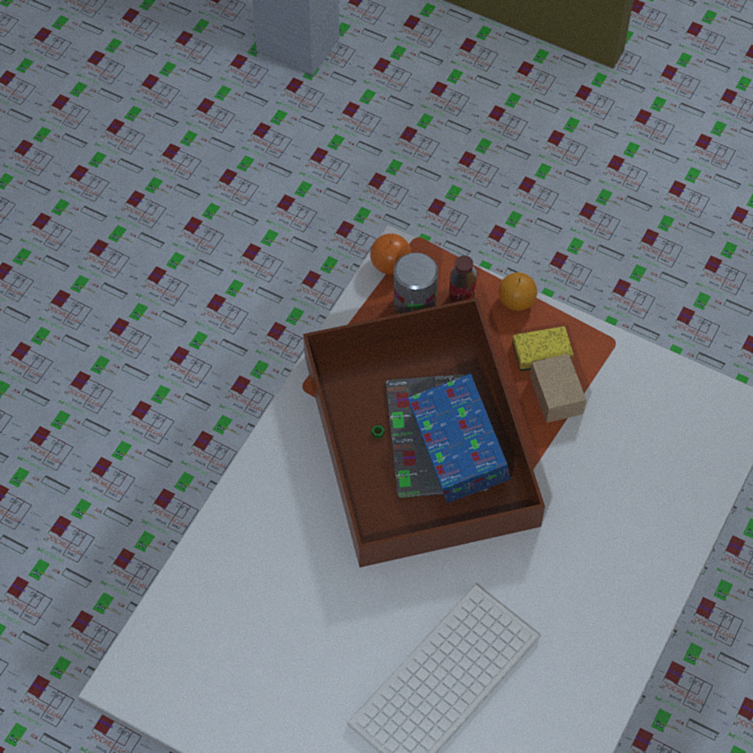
**Question:** Estimate depth: the box near column 459, row 438.
a) 1.43 meters b) 2.76 meters
**Answer:** b

**Question:** In this picture, how far from the camera is the bottle near column 462, row 280?
a) 0.90 meters b) 5.21 meters c) 2.90 meters d) 1.62 meters
**Answer:** c

**Question:** Quick one: depth of the sponge near column 541, row 346?
a) 9.75 meters b) 5.33 meters c) 1.59 meters d) 2.91 meters
**Answer:** d

**Question:** Nearer to camera: the spot at column 666, row 501, or the spot at column 205, row 132?
a) the spot at column 666, row 501 b) the spot at column 205, row 132
**Answer:** a

**Question:** Are the camera and the can near column 415, row 283 separated by more than 2 meters?
a) No b) Yes
**Answer:** b

**Question:** So how far away from us is the spot at column 382, row 537 in this picture?
a) 3.92 meters b) 2.76 meters c) 5.57 meters d) 7.91 meters
**Answer:** b

**Question:** Estimate how far from the lens the spot at column 561, row 295 is.
a) 4.06 meters b) 2.82 meters c) 8.45 meters d) 5.86 meters
**Answer:** a

**Question:** The spot at column 303, row 394 — depth?
a) 1.29 meters b) 1.93 meters c) 4.33 meters d) 2.89 meters
**Answer:** d

